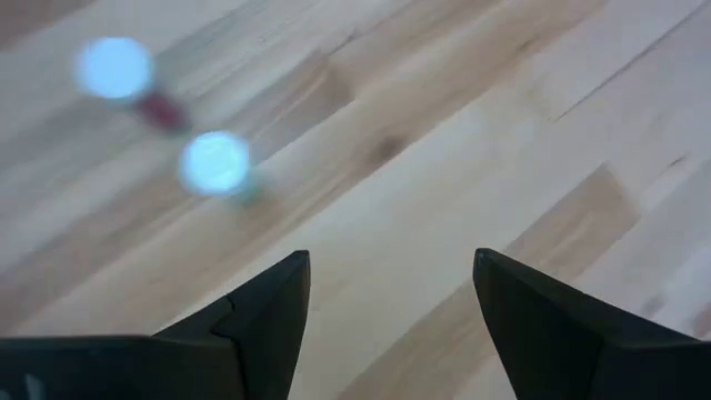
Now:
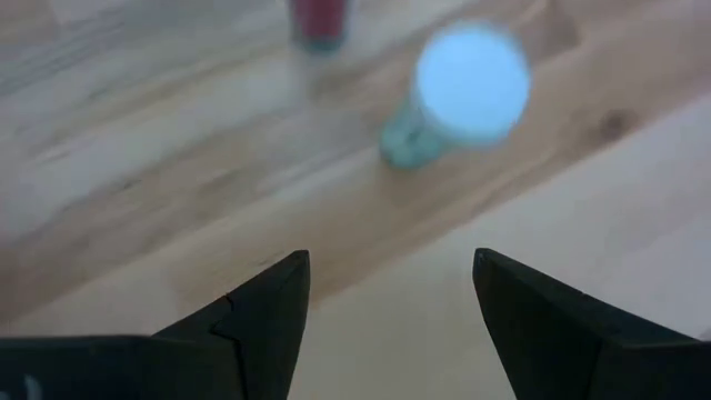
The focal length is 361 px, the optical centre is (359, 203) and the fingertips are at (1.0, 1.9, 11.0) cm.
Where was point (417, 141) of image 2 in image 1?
[248, 186]
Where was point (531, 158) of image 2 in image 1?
[332, 180]
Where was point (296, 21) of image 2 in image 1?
[151, 119]
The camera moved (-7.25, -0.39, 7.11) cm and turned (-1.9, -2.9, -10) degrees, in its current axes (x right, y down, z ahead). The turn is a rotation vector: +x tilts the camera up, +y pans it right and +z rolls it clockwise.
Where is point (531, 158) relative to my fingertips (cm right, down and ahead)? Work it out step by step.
Same point in image 1: (332, 180)
Lens distortion: small
With the camera's turn undone = (332, 180) rotated by (1.9, 2.9, 10) degrees = (356, 165)
Parallax in x = 356 - 531 = -175 px
Pixels from centre = 356 - 359 = -3 px
Depth = (focal length · move right - pixels from centre · move ahead) / parallax = (361 · (-7.25) - (-3) · 7.11) / (-175) = (-2617.25 - (-21.33)) / (-175) = -2595.92 / (-175) = 14.8 cm
Right of the camera = (x - centre x) · depth / focal length = (531 - 359) · 14.8 / 361 = 7.1 cm
Down from the camera = (y - centre y) · depth / focal length = (158 - 203) · 14.8 / 361 = -1.8 cm
From the fingertips = (right, down, depth) - fingertips = (7.1, -1.8, 14.8) - (1.0, 1.9, 11.0) = (6.1, -3.7, 3.8) cm
Between the fingers? no
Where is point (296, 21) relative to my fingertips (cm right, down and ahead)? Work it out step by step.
Same point in image 1: (151, 119)
Lens distortion: small
With the camera's turn undone = (151, 119) rotated by (1.9, 2.9, 10) degrees = (191, 76)
Parallax in x = 191 - 296 = -105 px
Pixels from centre = 191 - 359 = -168 px
Depth = (focal length · move right - pixels from centre · move ahead) / parallax = (361 · (-7.25) - (-168) · 7.11) / (-105) = (-2617.25 - (-1194.48)) / (-105) = -1422.77 / (-105) = 13.6 cm
Right of the camera = (x - centre x) · depth / focal length = (296 - 359) · 13.6 / 361 = -2.4 cm
Down from the camera = (y - centre y) · depth / focal length = (21 - 203) · 13.6 / 361 = -6.9 cm
From the fingertips = (right, down, depth) - fingertips = (-2.4, -6.9, 13.6) - (1.0, 1.9, 11.0) = (-3.4, -8.8, 2.6) cm
Between the fingers? no
